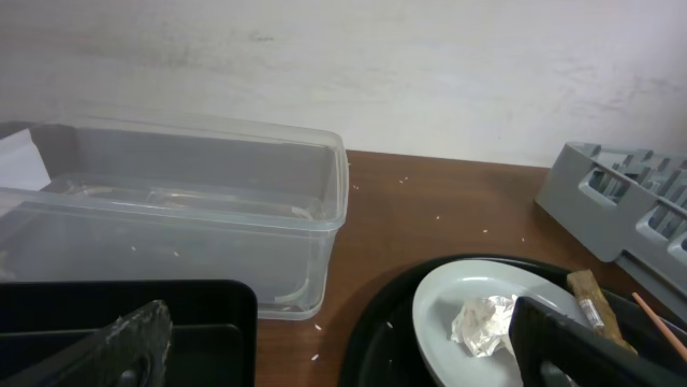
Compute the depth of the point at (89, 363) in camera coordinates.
6.5 cm

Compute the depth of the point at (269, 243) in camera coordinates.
25.2 cm

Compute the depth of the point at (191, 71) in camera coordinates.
54.1 cm

